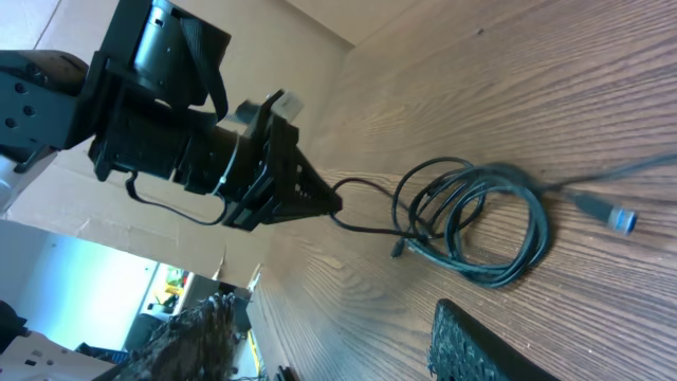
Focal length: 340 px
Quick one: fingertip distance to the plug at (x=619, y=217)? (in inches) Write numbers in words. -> Ten inches.
